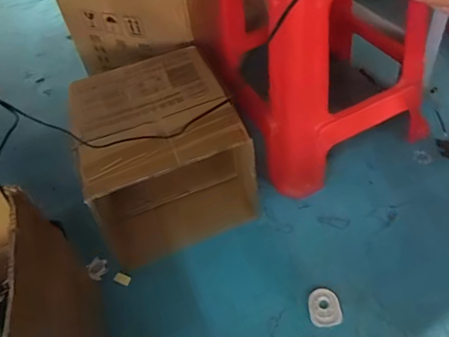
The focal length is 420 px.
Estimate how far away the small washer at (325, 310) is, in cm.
69.3
